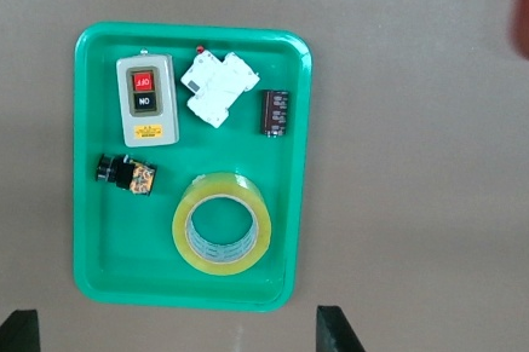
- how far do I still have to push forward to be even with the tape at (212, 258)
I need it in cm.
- Roughly 36.6cm ahead of the tips.
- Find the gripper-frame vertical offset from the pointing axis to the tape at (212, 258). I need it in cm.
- You'd move 10.6cm down.
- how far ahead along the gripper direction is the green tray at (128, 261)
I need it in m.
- Around 0.412m to go.
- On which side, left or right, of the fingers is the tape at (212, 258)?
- right
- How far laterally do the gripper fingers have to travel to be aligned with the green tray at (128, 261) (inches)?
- Approximately 3.6in to the left.
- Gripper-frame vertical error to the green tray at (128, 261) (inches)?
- You'd move 5.0in down.
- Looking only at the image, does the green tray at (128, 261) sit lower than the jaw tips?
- No.
